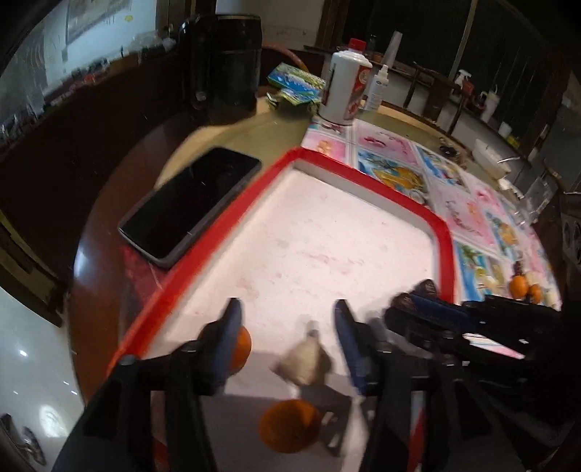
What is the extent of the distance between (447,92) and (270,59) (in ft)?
3.951

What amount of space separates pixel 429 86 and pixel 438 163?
3.771ft

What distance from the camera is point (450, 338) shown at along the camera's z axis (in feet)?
0.284

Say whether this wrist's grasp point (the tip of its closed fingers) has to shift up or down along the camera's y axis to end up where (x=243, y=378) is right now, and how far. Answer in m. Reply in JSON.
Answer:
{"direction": "down", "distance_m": 0.051}

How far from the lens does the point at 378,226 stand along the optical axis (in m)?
0.223

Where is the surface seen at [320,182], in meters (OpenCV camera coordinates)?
(0.037, -0.073, 0.248)

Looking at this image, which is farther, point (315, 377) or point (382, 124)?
point (382, 124)

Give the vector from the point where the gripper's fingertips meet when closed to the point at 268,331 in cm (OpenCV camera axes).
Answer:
(-1.3, 2.4, 1.6)

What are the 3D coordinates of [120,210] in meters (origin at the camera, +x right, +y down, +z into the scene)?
(-0.221, -0.046, 0.232)

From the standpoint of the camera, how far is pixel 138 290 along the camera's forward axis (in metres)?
0.159

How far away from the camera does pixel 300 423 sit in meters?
0.091

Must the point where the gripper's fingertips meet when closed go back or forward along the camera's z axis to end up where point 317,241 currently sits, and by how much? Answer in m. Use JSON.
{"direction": "forward", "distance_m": 0.067}

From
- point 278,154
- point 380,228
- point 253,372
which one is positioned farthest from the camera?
point 278,154

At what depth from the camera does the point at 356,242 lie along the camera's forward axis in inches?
8.03

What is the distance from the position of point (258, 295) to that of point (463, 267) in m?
0.250

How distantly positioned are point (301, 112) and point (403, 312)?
16.35 inches

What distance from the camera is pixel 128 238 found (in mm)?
165

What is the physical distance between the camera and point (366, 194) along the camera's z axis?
0.238 m

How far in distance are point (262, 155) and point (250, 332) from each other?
0.234 m

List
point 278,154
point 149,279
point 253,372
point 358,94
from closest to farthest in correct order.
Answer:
point 253,372
point 149,279
point 278,154
point 358,94

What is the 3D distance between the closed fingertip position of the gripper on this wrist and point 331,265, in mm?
68

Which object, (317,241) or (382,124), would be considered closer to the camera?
(317,241)

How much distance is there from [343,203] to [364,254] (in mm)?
66

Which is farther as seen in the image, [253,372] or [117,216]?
[117,216]

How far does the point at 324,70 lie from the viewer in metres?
1.145

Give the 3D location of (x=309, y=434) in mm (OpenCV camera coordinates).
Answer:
(12, 102, 88)

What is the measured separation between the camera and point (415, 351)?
0.486 feet
